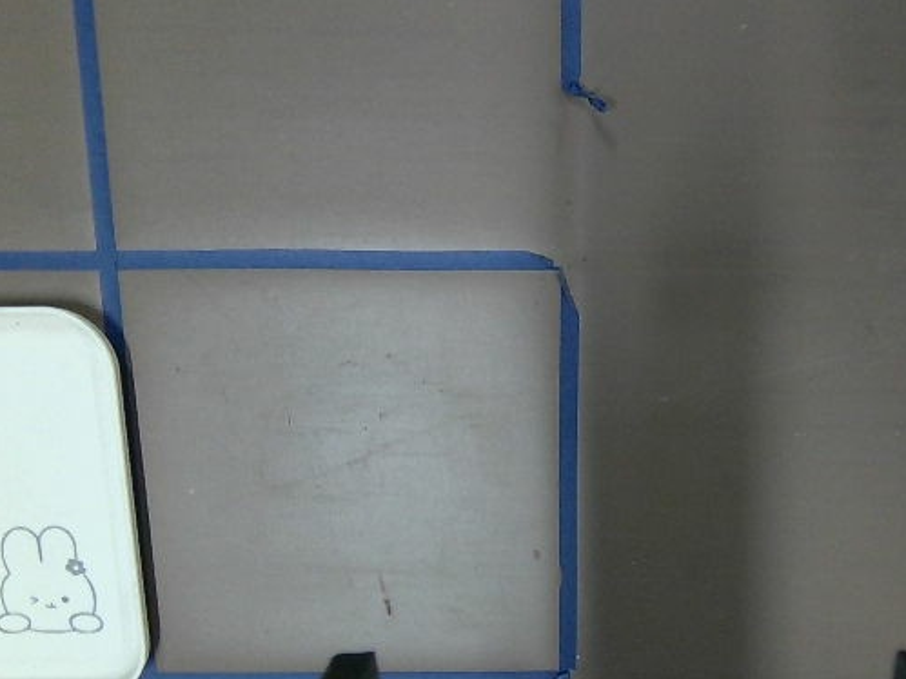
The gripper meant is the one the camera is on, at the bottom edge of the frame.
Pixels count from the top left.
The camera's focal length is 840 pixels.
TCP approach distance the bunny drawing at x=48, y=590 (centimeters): 29.8
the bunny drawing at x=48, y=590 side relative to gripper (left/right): left
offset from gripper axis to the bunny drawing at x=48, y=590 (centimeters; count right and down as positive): -31.2, 10.3
